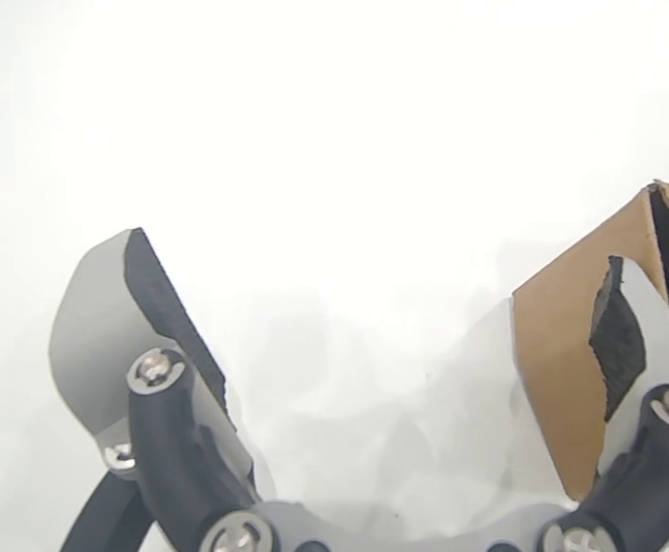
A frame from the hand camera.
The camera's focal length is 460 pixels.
**Question:** Which lies at a shorter distance from the camera: point 211,129 or point 264,470? Tell me briefly.
**Answer:** Of the two, point 211,129 and point 264,470, the one nearest the camera is point 264,470.

**Question:** Would point 495,463 be farther from the viewpoint than point 123,308?
**Answer:** Yes.

**Question:** Is point 223,28 at a shallower depth than point 110,425?
**Answer:** No.

**Question:** how far point 495,463 from point 211,129
Tell me briefly.
**Answer:** In the real scene, point 495,463 and point 211,129 are separated by 18.1 cm, point to point.

